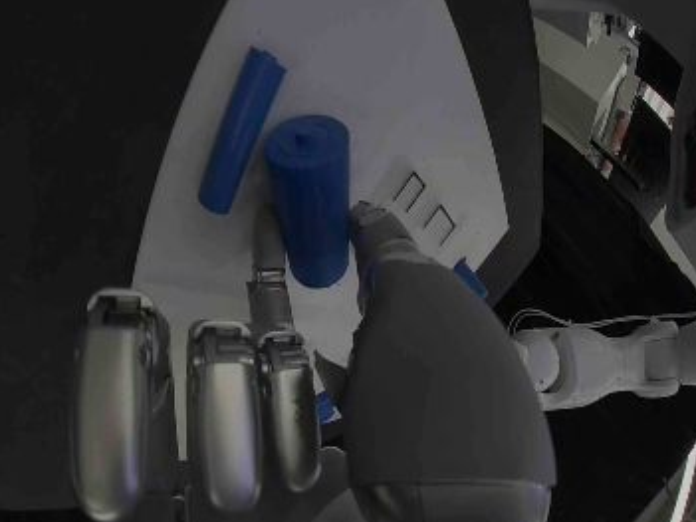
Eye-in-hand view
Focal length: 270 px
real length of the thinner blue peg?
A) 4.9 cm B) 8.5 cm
A) 4.9 cm
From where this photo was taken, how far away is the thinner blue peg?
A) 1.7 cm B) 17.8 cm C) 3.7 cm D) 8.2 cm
D) 8.2 cm
